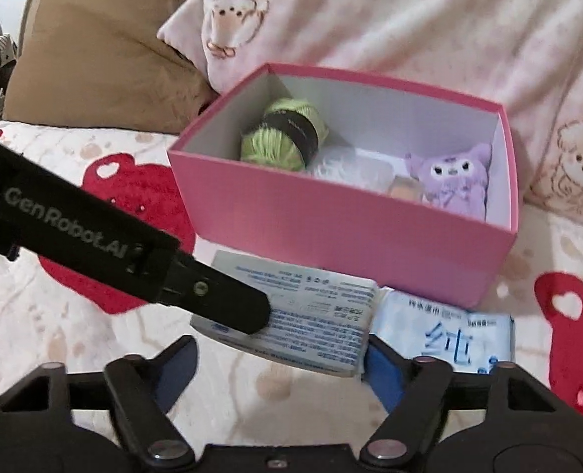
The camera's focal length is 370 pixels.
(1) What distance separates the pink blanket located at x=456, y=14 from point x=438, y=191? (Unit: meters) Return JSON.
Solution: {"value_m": 0.21}
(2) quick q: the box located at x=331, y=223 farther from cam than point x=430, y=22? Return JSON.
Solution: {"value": false}
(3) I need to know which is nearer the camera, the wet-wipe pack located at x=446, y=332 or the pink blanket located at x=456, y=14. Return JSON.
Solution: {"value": "wet-wipe pack"}
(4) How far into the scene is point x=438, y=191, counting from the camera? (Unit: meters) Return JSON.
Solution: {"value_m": 0.37}
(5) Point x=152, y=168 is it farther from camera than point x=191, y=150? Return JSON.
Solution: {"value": true}
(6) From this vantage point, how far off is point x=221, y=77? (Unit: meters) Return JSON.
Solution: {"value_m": 0.47}
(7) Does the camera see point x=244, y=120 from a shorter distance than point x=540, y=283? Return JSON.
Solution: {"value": false}
